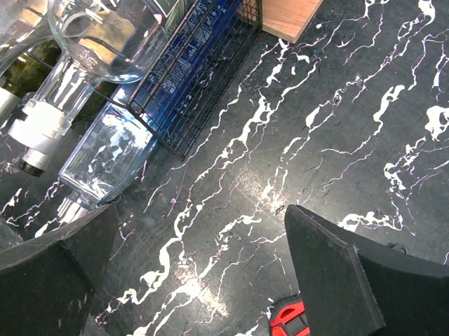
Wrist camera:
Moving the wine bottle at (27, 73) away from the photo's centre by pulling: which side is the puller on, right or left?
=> Left.
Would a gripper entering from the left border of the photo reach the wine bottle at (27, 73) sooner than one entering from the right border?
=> Yes.
